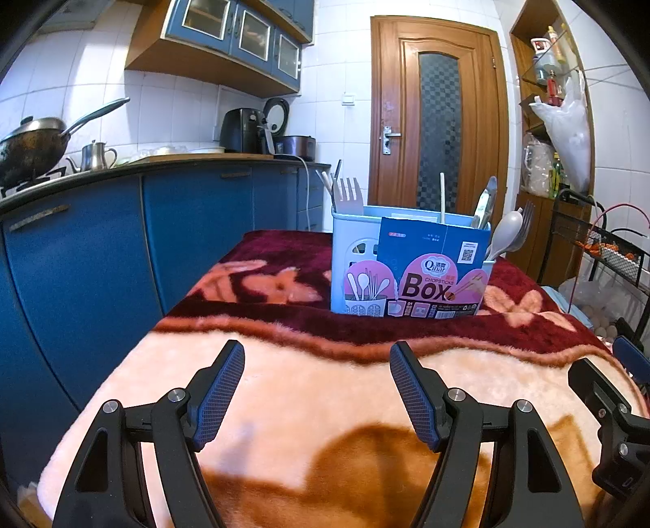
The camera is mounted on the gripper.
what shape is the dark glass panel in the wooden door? tall rectangle with an arched top
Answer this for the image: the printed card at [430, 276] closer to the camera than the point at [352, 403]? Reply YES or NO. NO
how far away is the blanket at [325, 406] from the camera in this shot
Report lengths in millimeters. 154 millimeters or so.
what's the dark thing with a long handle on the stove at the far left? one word pan
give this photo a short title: cutlery box in a blue kitchen
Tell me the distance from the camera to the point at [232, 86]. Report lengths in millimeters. Roughly 1123 millimeters from the viewpoint.
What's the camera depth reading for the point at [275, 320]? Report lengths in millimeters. 244 millimeters from the camera.
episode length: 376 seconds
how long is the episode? the episode is 376 seconds long.
